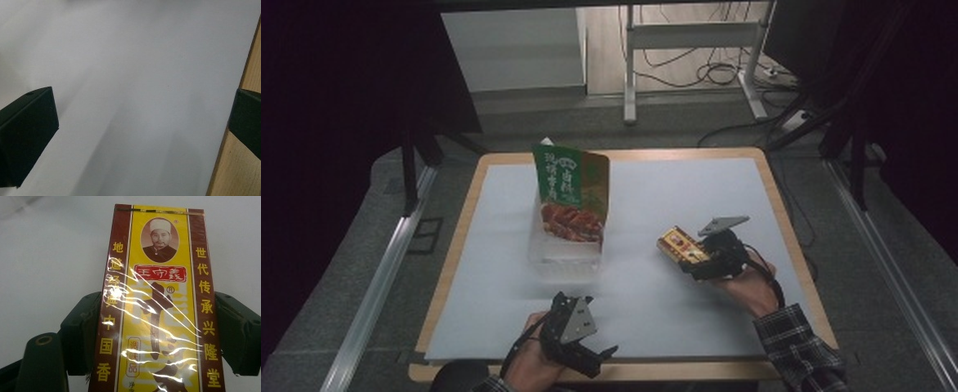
Compute the depth of the spot at [38, 347] in camera coordinates. Give it in cm.
Answer: 6.1 centimetres
Compute the depth of the yellow box at [159, 309] in camera coordinates. Give it in cm.
Answer: 8.4 centimetres
Compute the depth of the spot at [139, 345] in camera coordinates. Give it in cm.
Answer: 7.9 centimetres
